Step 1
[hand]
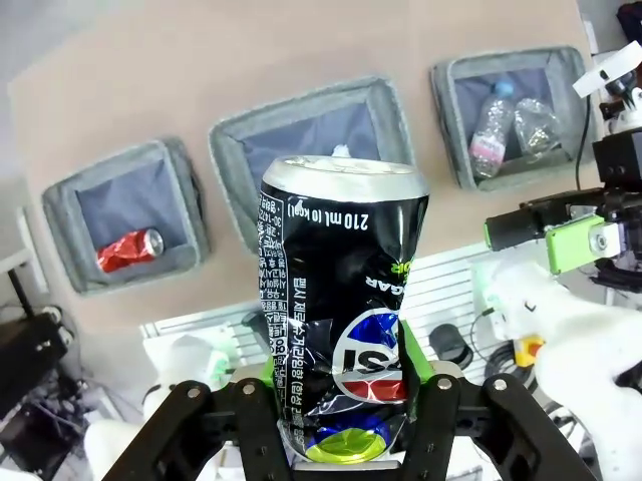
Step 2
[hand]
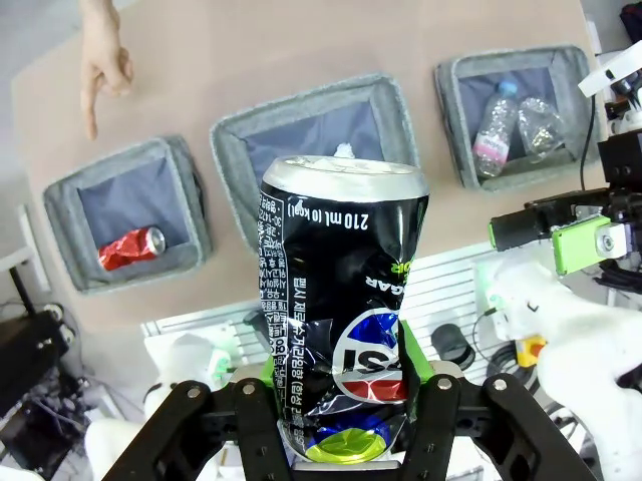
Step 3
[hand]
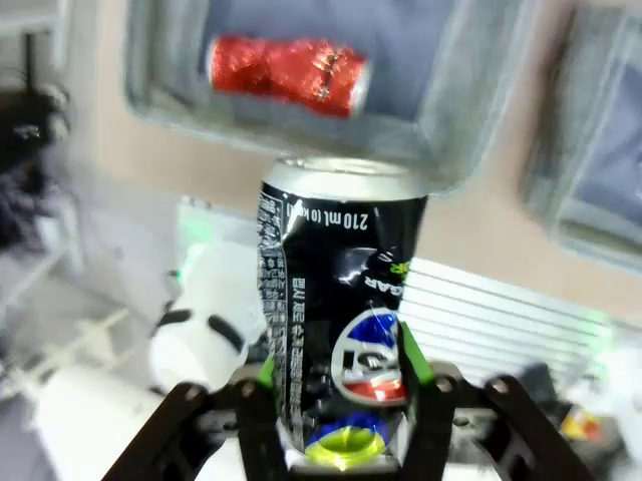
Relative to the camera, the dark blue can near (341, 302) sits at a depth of 0.103 meters.
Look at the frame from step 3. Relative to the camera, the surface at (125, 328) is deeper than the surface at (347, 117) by 1.653 meters.
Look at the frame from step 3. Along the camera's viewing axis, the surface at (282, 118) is 0.311 meters out.
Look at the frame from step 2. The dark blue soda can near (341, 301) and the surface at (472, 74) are 0.582 meters apart.
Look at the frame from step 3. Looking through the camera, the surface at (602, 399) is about 0.555 meters away.
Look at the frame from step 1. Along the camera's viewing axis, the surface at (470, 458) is 0.853 meters out.
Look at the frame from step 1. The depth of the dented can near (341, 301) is 0.106 meters.
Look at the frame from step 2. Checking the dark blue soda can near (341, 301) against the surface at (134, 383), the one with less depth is the dark blue soda can near (341, 301).
